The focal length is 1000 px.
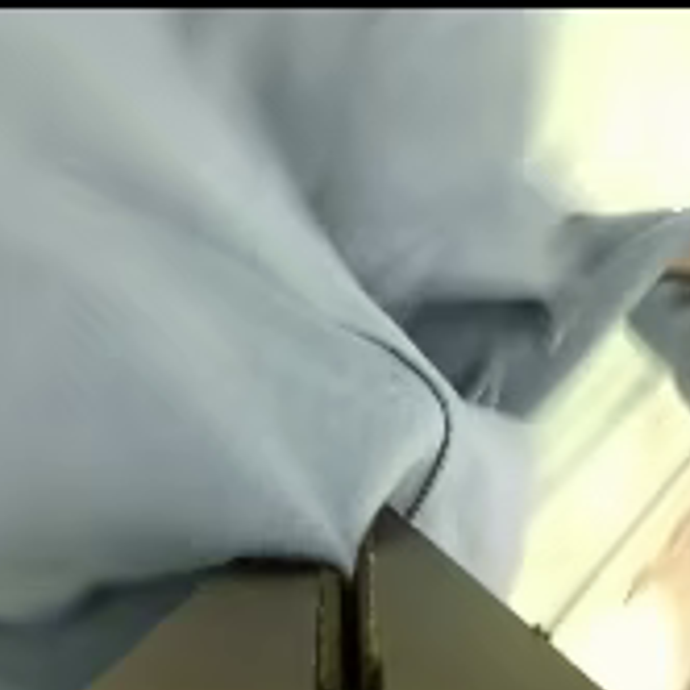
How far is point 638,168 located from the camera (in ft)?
1.60

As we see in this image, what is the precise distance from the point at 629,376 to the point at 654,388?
1.08 inches

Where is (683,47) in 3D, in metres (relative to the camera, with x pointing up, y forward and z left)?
(0.151, 0.508, -0.172)

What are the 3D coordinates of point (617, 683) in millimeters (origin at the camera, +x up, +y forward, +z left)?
(-178, 516, -143)

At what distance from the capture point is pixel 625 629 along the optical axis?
1.710ft

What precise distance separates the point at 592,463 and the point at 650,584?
0.287 ft

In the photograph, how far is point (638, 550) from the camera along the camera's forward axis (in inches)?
20.84

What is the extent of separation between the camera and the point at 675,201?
1.663ft

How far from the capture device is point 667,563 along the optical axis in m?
0.55

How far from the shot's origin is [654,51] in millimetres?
489

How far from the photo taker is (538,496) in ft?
1.55

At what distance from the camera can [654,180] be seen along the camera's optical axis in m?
0.50

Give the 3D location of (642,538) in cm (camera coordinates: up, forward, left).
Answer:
(-10.4, 53.2, -16.0)

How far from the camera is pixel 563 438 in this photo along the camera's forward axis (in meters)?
0.48
